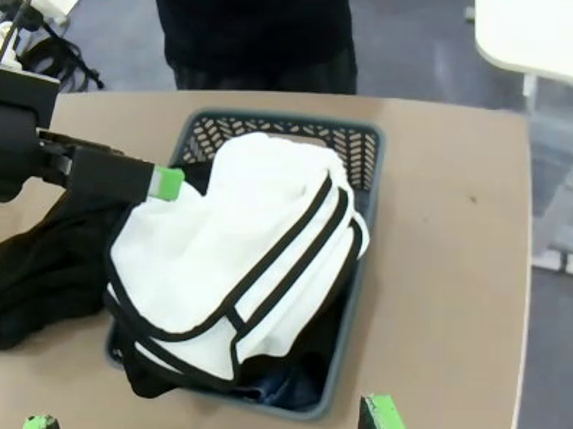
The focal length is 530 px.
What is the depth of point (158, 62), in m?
2.008
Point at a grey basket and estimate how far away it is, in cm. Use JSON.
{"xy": [358, 142], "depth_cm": 53.6}
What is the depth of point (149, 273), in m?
0.415
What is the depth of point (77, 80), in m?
2.084
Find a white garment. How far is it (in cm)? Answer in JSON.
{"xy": [274, 231], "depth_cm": 39.9}
